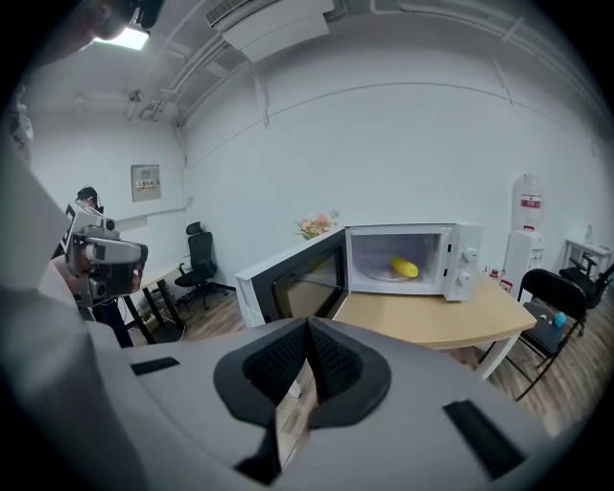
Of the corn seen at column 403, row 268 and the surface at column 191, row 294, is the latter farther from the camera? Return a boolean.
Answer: true
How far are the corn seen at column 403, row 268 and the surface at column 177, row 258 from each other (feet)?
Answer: around 8.7 feet
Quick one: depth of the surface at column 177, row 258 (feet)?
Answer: around 5.8 feet
